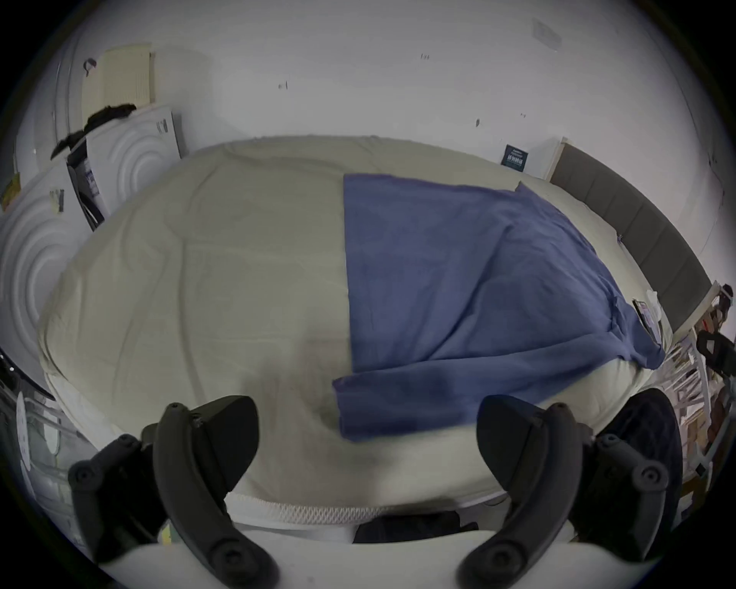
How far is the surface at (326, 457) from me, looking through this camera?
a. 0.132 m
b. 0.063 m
a.
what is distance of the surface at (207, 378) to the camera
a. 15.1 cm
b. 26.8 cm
a.
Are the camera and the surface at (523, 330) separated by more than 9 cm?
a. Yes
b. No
a.
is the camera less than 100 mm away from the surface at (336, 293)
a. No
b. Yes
a.
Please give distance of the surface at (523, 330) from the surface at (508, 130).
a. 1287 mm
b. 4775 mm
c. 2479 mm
a.
